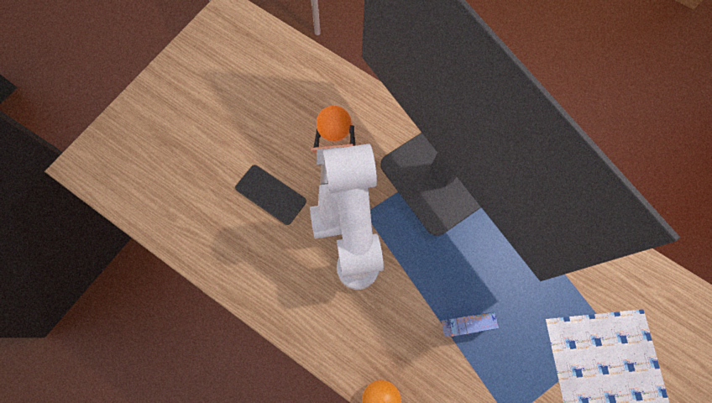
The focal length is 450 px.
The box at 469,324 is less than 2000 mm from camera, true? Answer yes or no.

yes

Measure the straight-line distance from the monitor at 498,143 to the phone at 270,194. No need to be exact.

~513 mm

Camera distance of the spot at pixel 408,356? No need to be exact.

The camera is 904 mm from the spot at pixel 408,356.

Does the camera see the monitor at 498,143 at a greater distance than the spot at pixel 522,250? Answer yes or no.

no

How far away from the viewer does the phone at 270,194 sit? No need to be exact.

Maybe 991 mm.

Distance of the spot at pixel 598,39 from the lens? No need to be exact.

Somewhere near 2150 mm.

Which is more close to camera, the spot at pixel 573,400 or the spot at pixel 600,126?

Going with the spot at pixel 573,400.

